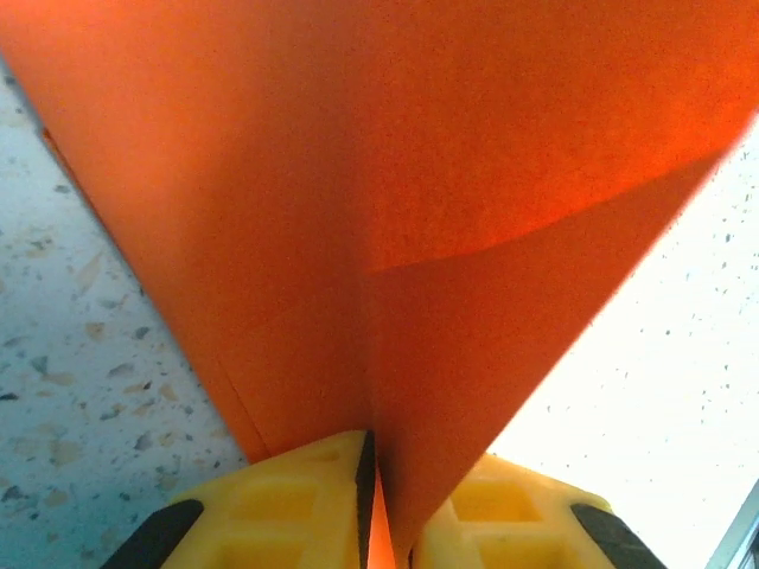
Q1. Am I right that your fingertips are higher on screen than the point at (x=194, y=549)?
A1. Yes

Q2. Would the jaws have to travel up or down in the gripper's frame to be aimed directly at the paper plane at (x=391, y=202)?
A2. Up

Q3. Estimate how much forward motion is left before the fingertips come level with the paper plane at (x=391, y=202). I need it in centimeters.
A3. Approx. 0.9 cm

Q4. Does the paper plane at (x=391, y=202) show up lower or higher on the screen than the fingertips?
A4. Higher

